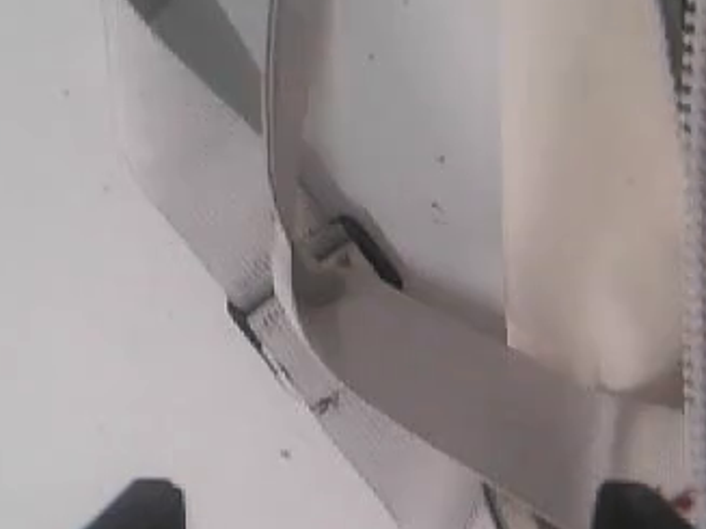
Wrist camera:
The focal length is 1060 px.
(1) Give the depth of pixel (121, 279) relative to the camera.
A. 190 mm
B. 326 mm
C. 559 mm
Solution: B. 326 mm
(2) What is the distance between the camera and pixel (229, 115)?
A. 311 mm
B. 206 mm
Solution: A. 311 mm
(3) distance camera pixel (186, 197)
A. 312 mm
B. 71 mm
C. 148 mm
D. 34 mm
Solution: A. 312 mm
(4) More than 200 mm between the camera and pixel (80, 450)?
A. Yes
B. No
Solution: A. Yes
(5) Quick one: depth of pixel (5, 96)?
A. 73 mm
B. 330 mm
C. 155 mm
D. 34 mm
Solution: B. 330 mm
(6) Depth reading at pixel (648, 445)?
A. 270 mm
B. 135 mm
Solution: A. 270 mm
(7) Depth of pixel (344, 279) from the viewer?
A. 76 mm
B. 596 mm
C. 151 mm
D. 300 mm
Solution: D. 300 mm
